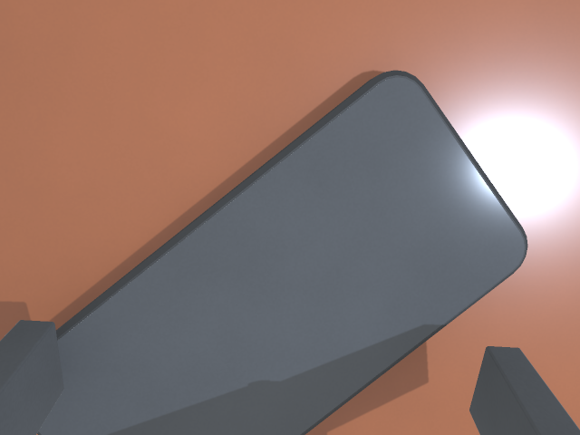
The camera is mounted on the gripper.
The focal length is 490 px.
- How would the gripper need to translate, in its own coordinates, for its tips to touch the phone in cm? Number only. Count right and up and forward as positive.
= [0.7, 1.7, 1.5]
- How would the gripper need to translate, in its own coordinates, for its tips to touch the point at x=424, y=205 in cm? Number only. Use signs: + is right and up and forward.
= [4.2, 3.7, 2.3]
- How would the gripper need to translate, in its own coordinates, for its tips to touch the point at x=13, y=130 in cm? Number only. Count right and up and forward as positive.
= [-6.9, 5.7, 2.6]
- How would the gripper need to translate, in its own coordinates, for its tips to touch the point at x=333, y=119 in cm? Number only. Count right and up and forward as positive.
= [1.7, 6.0, 2.6]
